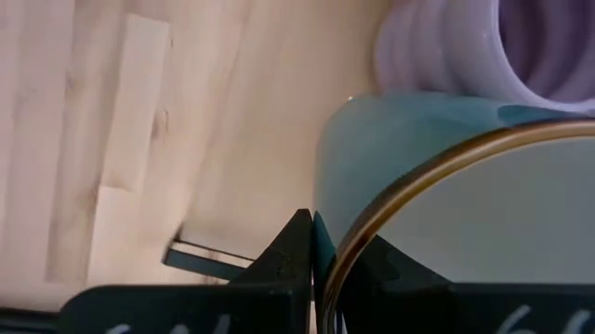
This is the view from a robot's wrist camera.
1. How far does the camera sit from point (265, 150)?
0.356 metres
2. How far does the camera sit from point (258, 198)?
0.364 metres
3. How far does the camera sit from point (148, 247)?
0.355 metres
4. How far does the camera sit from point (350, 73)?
0.357 metres
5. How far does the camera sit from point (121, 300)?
0.034 metres
